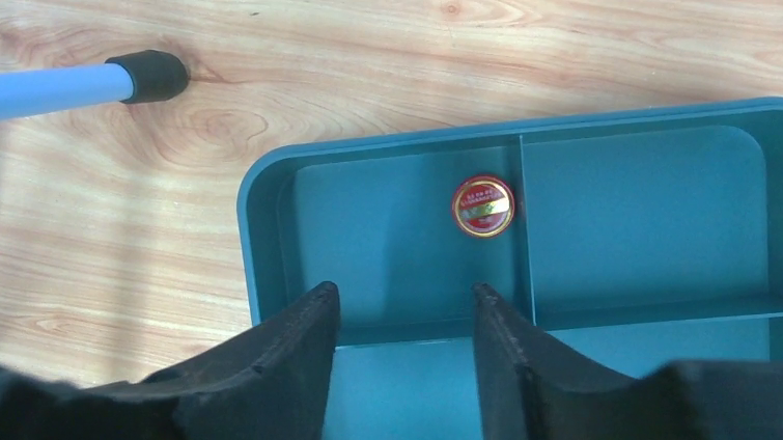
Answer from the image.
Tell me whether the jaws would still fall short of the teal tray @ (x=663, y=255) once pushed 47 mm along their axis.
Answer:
no
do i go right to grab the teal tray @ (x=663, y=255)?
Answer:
yes
